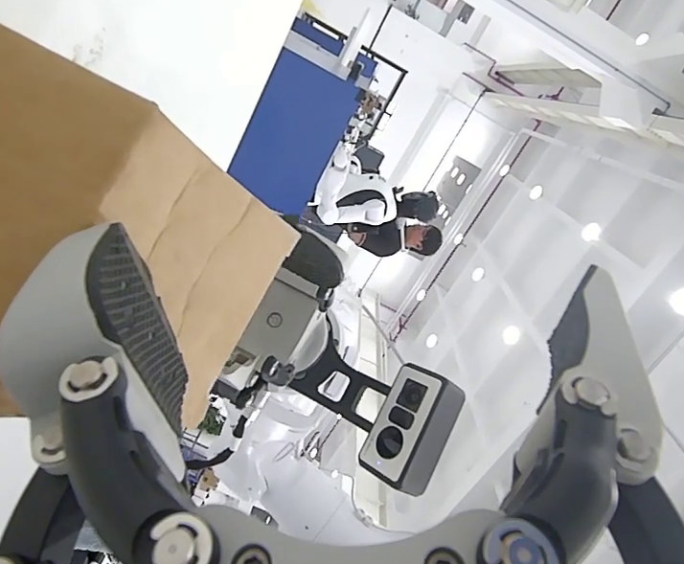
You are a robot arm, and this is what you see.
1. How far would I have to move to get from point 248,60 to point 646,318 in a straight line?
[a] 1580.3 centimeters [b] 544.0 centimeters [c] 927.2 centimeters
c
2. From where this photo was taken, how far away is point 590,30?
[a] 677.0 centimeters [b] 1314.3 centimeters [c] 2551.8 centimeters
a
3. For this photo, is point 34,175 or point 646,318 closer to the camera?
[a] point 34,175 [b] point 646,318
a
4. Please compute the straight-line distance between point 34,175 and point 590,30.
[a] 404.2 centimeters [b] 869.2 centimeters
b
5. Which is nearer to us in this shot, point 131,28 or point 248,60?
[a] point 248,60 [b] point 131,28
b
